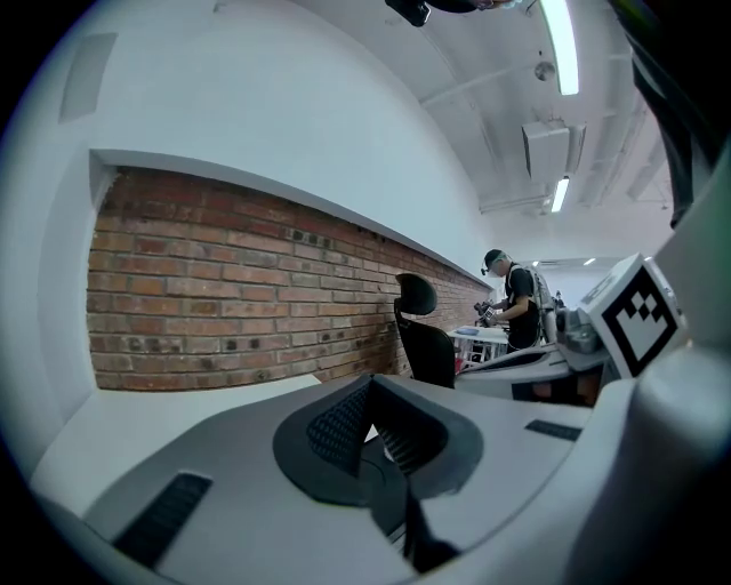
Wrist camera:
[request] Give me the range from the camera to point (302,350). I need it in mm.
[reply] 641 mm
[request] Does point (398,234) or point (324,303) sit farther from the camera?
[reply] point (398,234)
[request] Is point (374,139) set back farther from the camera than point (407,315)? Return a boolean.
[reply] false
[request] Less than 890 mm from the camera: is that where point (463,155) is? Return a boolean.
[reply] false
[request] Estimate how far point (398,234) lies from point (463,155) in the physical scene. I need it in mm.
[reply] 2253 mm
